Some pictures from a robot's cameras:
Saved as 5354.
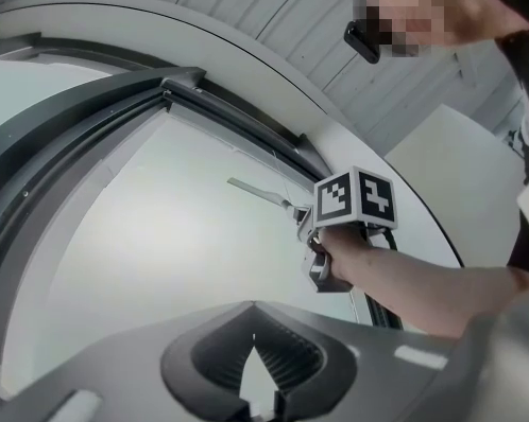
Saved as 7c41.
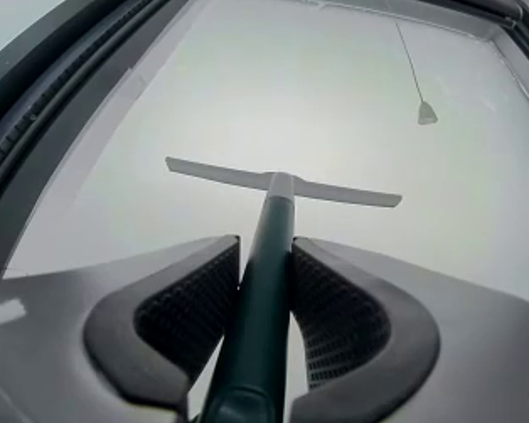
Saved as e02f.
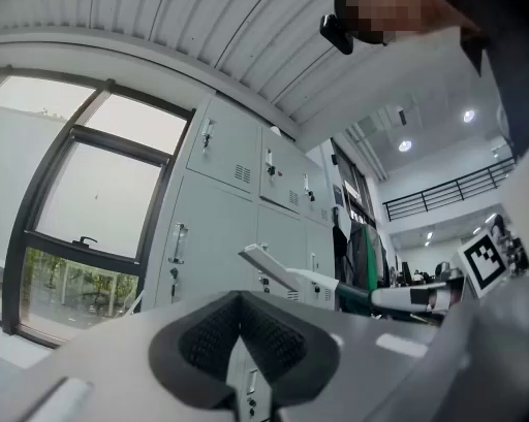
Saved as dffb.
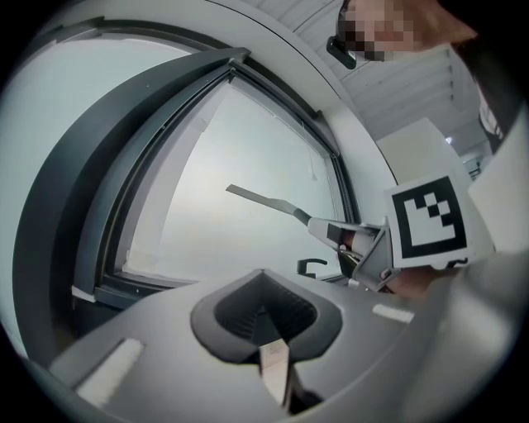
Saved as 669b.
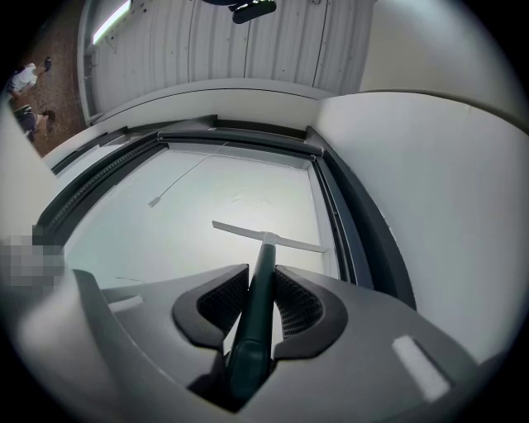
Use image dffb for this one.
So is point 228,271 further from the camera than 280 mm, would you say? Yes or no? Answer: no
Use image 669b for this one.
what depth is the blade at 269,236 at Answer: 170 mm
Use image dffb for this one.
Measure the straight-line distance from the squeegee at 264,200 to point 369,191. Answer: 653 mm
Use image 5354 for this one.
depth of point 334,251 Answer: 194 mm
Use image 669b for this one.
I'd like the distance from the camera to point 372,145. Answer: 239 mm
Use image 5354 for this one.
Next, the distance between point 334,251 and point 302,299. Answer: 197 mm
